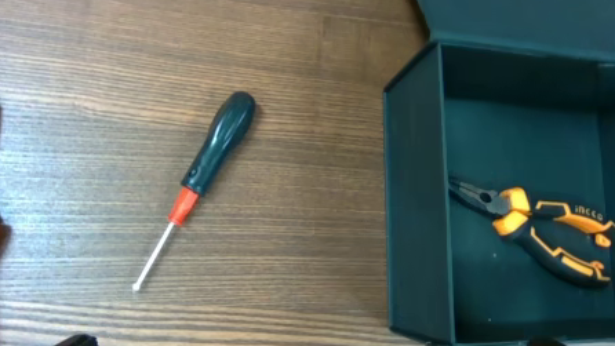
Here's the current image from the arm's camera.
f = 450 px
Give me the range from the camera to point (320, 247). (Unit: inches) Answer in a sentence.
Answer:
Its depth is about 12.2 in.
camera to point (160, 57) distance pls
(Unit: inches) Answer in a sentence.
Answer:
I'd estimate 12.4 in.
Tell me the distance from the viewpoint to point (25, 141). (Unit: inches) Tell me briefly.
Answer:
Maybe 11.2 in.
